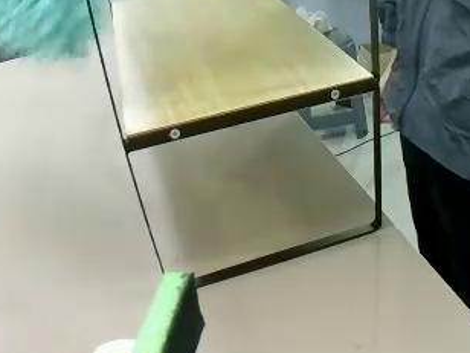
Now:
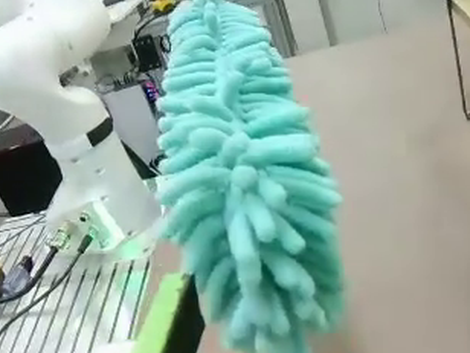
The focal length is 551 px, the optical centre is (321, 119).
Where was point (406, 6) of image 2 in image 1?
hidden
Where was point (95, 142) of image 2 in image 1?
out of view
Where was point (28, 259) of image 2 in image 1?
out of view
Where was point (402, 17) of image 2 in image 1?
hidden
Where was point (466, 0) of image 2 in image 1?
[121, 6]
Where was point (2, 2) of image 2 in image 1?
out of view
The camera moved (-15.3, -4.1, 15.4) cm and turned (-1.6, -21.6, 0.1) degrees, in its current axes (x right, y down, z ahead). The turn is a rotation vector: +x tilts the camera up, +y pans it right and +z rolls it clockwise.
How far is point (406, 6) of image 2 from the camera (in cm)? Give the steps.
Match in image 1: hidden, so can't triangulate
Depth ≈ 399.4 cm
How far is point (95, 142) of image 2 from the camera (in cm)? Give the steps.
Match in image 1: out of view, so can't triangulate
Depth ≈ 80.5 cm
